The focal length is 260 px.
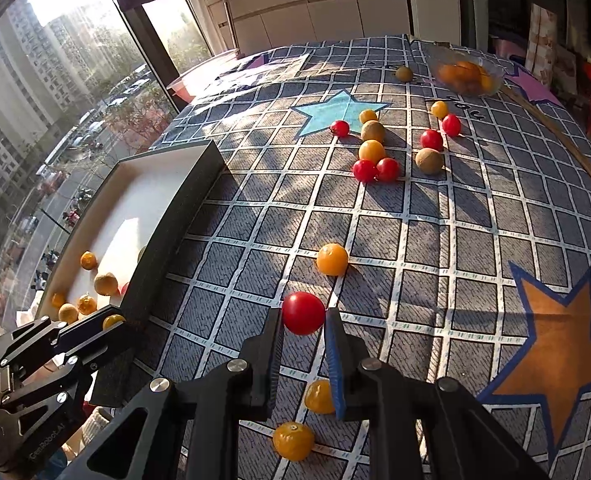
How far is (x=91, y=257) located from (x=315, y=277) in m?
0.27

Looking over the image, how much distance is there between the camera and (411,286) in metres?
0.15

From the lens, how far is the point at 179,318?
0.19 m

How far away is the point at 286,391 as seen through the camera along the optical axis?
0.14 metres

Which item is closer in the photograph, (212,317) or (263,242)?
(212,317)

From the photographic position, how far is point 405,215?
18.4 centimetres

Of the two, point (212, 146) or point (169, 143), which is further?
point (169, 143)

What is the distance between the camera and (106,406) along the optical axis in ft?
0.45

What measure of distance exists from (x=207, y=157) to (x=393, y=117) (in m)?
0.22

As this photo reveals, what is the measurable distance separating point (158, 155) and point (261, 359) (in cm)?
32.2

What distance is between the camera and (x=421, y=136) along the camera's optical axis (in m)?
0.21

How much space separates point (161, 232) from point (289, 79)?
32.5 cm

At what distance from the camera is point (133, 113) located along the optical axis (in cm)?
103.1

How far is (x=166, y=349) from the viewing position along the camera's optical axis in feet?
0.57

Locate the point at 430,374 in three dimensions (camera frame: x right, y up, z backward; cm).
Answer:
(8.0, -7.9, -12.1)

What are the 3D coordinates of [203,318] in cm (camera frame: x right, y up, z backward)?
(-7.1, -6.0, -18.2)

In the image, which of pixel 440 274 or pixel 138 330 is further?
pixel 138 330

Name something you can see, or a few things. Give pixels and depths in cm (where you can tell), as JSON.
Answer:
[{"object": "red cherry tomato", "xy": [303, 312], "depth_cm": 11.4}, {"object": "long wooden stick", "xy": [573, 149]}, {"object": "lone brown fruit", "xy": [403, 73], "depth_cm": 29.8}]
